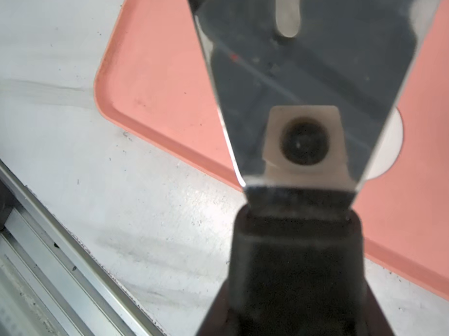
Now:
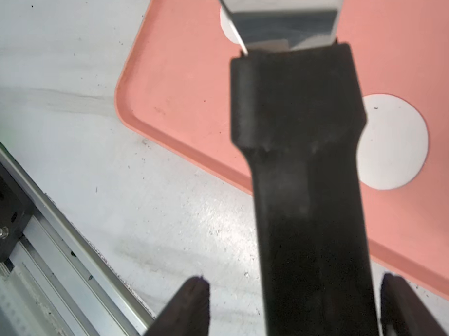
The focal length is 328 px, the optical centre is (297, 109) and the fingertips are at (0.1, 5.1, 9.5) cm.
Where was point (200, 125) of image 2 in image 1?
[181, 118]
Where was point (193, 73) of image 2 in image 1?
[174, 66]
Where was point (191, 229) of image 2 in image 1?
[173, 220]
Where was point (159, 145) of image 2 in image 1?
[141, 137]
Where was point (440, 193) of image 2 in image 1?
[414, 182]
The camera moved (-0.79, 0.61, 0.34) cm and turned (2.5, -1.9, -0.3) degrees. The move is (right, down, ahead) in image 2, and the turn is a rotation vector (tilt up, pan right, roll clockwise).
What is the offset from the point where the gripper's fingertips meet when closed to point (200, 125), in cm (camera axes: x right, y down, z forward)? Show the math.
Same point in image 1: (181, 118)
Lens distortion: small
With the camera's turn undone = (181, 118) rotated by (-2.5, 1.9, 0.3) degrees = (193, 132)
Parallax in x = 193 - 200 = -7 px, too small to triangulate
Depth ≈ 30.5 cm
Right of the camera = (x - centre x) × depth / focal length = (200 - 297) × 30.5 / 328 = -9.0 cm
Down from the camera = (y - centre y) × depth / focal length = (125 - 109) × 30.5 / 328 = 1.5 cm
From the fingertips = (right, down, depth) - fingertips = (-9.0, 1.5, 30.5) - (0.1, 5.1, 9.5) = (-9.1, -3.6, 21.0) cm
Would the fingertips close on that exact spot? no
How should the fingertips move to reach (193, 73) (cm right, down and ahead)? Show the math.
Same point in image 1: (174, 66)
Lens distortion: small
With the camera's turn undone = (174, 66) rotated by (-2.5, 1.9, 0.3) degrees = (187, 80)
Parallax in y = 80 - 73 = 7 px, too small to triangulate
Depth ≈ 31.8 cm
Right of the camera ≈ -10.1 cm
Down from the camera ≈ -3.2 cm
From the fingertips = (right, down, depth) - fingertips = (-10.1, -3.2, 31.8) - (0.1, 5.1, 9.5) = (-10.2, -8.3, 22.3) cm
Would the fingertips close on that exact spot? no
